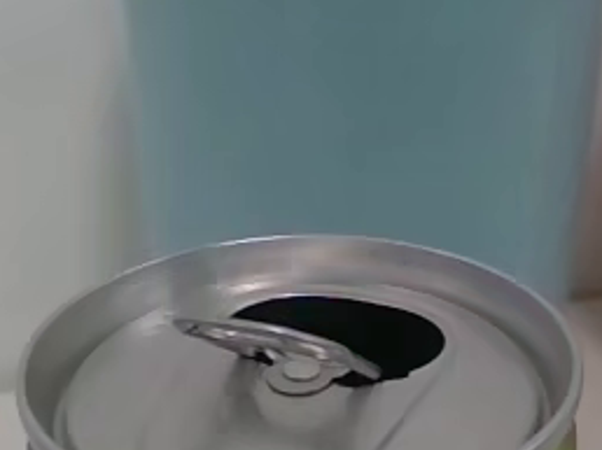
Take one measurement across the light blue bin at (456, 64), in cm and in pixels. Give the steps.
Actual size: about 14.5 cm
Edges: (130, 42), (594, 93)
Size in pixels = sqrt((594 - 130)^2 + (93 - 42)^2) = 467 px
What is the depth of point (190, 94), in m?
0.263
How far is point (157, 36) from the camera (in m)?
0.265
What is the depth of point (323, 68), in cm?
24.3
